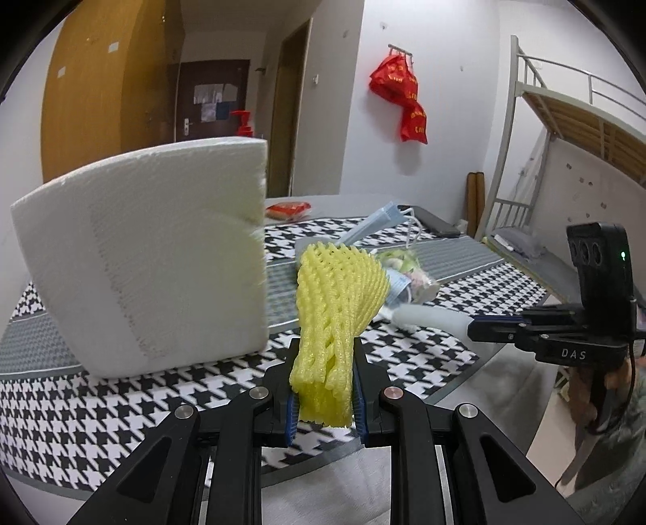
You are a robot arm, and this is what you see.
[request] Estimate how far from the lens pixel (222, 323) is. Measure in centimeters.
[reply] Around 16.5 centimeters.
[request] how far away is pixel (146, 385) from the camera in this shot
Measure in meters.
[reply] Around 0.152 meters.
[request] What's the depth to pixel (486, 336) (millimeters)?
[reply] Around 169 millimeters.
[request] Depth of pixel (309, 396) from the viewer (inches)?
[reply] Around 3.1 inches.
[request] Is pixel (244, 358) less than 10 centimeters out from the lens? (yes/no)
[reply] No.
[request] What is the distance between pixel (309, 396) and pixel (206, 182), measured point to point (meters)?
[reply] Around 0.111 meters.
